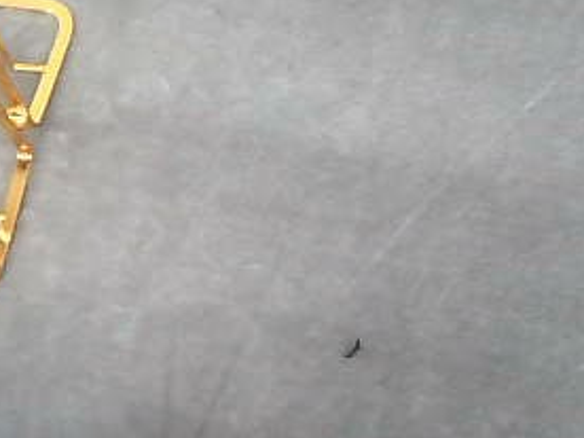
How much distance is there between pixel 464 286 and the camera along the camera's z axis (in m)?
0.327

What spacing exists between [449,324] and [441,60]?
0.103 metres

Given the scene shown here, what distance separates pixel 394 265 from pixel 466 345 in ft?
0.117

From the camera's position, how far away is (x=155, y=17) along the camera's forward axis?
37.9 centimetres

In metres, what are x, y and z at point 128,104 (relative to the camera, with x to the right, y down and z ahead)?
(-0.062, -0.044, 0.362)

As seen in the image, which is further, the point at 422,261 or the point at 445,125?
the point at 445,125

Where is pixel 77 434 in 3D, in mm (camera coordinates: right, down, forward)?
(-70, 71, 307)

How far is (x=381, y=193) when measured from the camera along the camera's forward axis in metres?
0.343

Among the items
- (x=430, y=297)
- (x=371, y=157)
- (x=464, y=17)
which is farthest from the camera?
(x=464, y=17)

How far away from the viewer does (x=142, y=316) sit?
1.064 ft

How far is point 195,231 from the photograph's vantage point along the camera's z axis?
1.108ft

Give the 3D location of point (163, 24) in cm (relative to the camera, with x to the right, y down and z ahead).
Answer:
(-5.0, -7.6, 37.7)

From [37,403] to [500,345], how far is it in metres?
0.154

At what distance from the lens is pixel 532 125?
353mm

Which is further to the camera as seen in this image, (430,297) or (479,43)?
(479,43)

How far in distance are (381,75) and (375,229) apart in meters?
0.063

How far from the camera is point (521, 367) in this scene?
0.314 metres

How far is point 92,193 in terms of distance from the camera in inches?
13.60

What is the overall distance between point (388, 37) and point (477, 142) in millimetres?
55

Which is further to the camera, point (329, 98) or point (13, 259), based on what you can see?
point (329, 98)

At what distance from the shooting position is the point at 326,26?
0.374m

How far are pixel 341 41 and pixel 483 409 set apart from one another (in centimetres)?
14.7

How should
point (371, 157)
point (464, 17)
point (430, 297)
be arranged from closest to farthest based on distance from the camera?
point (430, 297), point (371, 157), point (464, 17)
